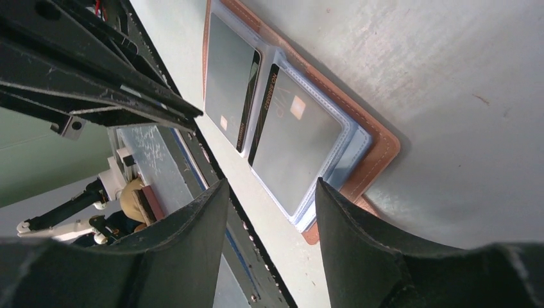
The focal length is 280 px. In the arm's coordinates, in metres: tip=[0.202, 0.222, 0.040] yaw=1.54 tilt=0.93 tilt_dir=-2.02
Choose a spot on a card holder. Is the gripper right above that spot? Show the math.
Card holder: pixel (384, 149)
Spot straight below the gripper: (302, 169)
Offset right in the picture ≈ 0.043 m
Offset up in the picture ≈ 0.031 m
Picture right, in the arm's axes = (cos(yaw), sin(yaw)) = (cos(1.54), sin(1.54)) = (0.031, 1.000)
Picture up, in the arm's axes = (-sin(yaw), cos(yaw)) = (-1.000, 0.031)
Move = offset right × picture right + offset up × picture up = 0.043 × (0.031, 1.000) + 0.031 × (-1.000, 0.031) = (-0.030, 0.044) m
Target = tip + move = (0.202, 0.222) + (-0.030, 0.044) = (0.172, 0.266) m
Distance to move = √((-0.030)² + 0.044²) = 0.053 m
Lined up (within 0.02 m)? 0.053 ≥ 0.02, so no
